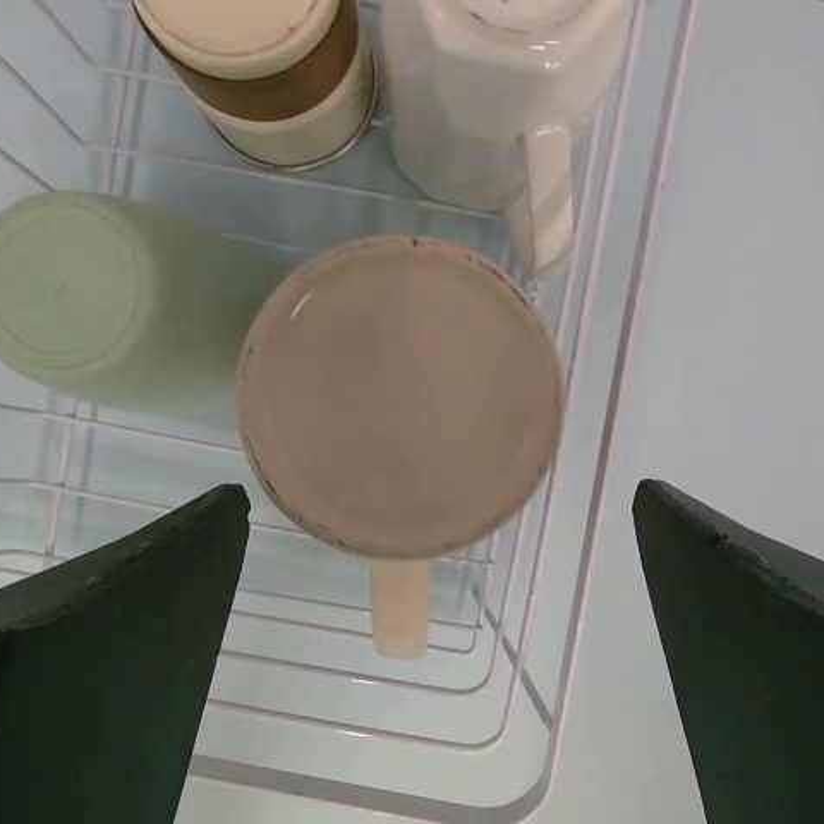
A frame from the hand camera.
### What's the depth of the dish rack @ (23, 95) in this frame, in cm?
about 30.2 cm

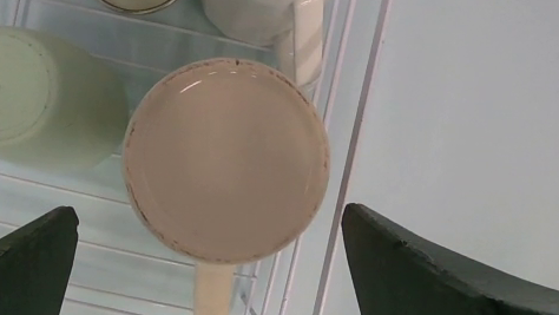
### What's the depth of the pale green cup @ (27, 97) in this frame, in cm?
about 19.6 cm

